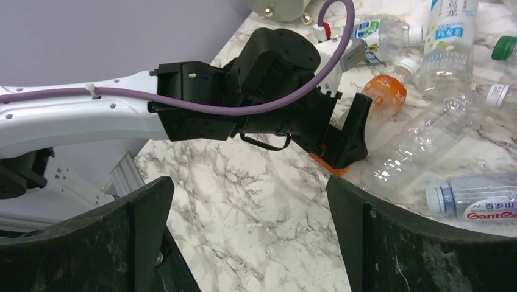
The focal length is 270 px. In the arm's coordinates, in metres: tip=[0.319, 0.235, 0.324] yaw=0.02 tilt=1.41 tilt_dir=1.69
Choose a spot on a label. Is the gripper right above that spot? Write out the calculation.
Label: pixel (496, 209)
Going straight down, the gripper lands at: (362, 248)
Error right in the image ~ 0.158 m
Error up in the image ~ 0.022 m
Image right, in the arm's axes = (cos(yaw), sin(yaw)) = (cos(0.02), sin(0.02)) = (1.000, 0.020)
Image up, in the arm's axes = (-sin(yaw), cos(yaw)) = (-0.020, 1.000)
Move = error right * image right + error up * image up = 0.158 * (1.000, 0.020) + 0.022 * (-0.020, 1.000) = (0.158, 0.025) m
Target = tip + move = (0.319, 0.235) + (0.158, 0.025) = (0.477, 0.260) m
Distance to move = sqrt(0.158**2 + 0.025**2) = 0.160 m
Lined up (within 0.02 m)? 0.160 >= 0.02, so no
